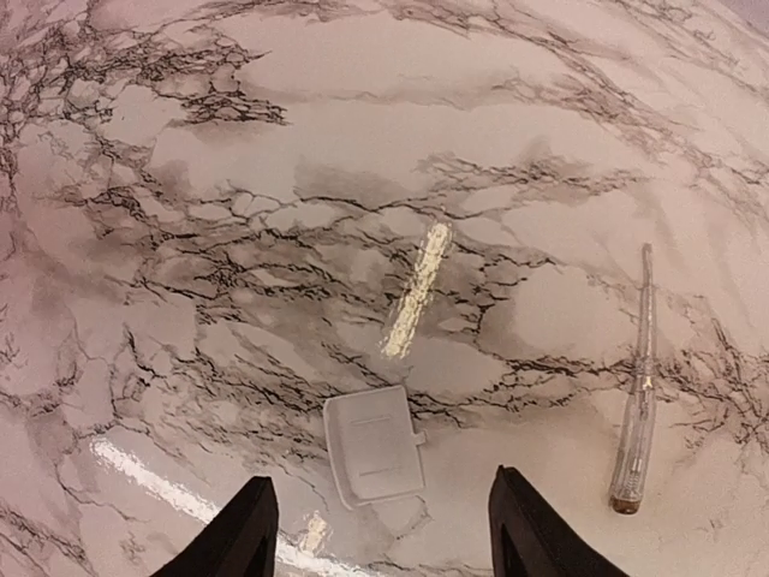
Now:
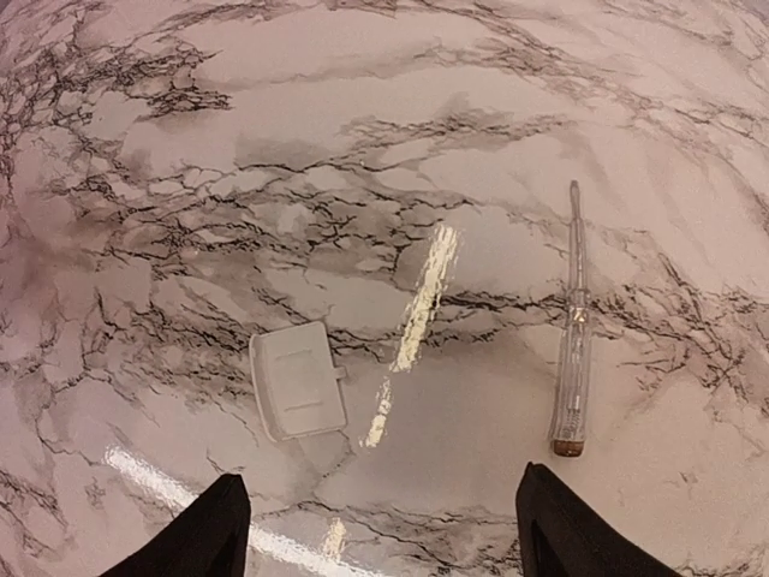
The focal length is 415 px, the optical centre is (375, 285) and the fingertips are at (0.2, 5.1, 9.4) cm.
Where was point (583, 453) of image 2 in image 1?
[638, 511]
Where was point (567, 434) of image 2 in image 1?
[627, 494]
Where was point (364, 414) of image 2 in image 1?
[442, 478]
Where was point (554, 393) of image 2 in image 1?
[617, 454]
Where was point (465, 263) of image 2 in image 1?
[546, 327]
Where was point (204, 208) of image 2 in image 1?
[260, 243]
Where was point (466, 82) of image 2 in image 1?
[546, 124]
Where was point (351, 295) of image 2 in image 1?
[433, 356]
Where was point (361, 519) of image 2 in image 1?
[431, 576]
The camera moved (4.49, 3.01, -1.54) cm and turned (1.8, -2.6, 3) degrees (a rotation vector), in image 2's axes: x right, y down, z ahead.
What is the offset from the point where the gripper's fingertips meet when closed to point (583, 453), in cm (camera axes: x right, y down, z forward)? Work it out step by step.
In image 1: (638, 511)
Lens distortion: too large to triangulate
Depth ≈ 16.0 cm
Right of the camera ≈ 9.4 cm
Down from the camera ≈ 7.6 cm
From the fingertips = (right, down, depth) - fingertips = (9.4, 7.6, 16.0) - (0.2, 5.1, 9.4) = (9.2, 2.5, 6.6) cm
Is that point where the fingertips would close? no
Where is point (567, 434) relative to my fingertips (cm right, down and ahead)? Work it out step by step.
In image 1: (627, 494)
Lens distortion: too large to triangulate
Depth ≈ 15.8 cm
Right of the camera ≈ 8.3 cm
Down from the camera ≈ 6.4 cm
From the fingertips = (right, down, depth) - fingertips = (8.3, 6.4, 15.8) - (0.2, 5.1, 9.4) = (8.1, 1.3, 6.4) cm
Is that point where the fingertips would close? no
